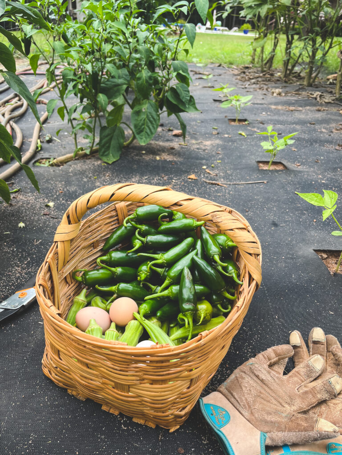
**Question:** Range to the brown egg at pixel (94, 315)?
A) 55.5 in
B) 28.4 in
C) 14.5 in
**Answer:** B) 28.4 in

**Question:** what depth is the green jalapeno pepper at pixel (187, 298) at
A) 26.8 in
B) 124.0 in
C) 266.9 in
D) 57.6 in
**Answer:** A) 26.8 in

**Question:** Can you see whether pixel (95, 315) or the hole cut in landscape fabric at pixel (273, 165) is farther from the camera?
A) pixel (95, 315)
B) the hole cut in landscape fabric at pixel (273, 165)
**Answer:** B) the hole cut in landscape fabric at pixel (273, 165)

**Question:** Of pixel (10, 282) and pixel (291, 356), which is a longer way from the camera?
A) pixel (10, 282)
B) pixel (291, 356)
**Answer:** A) pixel (10, 282)

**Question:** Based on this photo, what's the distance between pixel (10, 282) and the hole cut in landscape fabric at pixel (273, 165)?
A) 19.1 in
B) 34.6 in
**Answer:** B) 34.6 in

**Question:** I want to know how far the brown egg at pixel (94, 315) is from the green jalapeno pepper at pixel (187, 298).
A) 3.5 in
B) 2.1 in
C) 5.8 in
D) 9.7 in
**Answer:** C) 5.8 in

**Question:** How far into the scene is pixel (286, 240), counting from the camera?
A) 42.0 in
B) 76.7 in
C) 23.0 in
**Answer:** A) 42.0 in

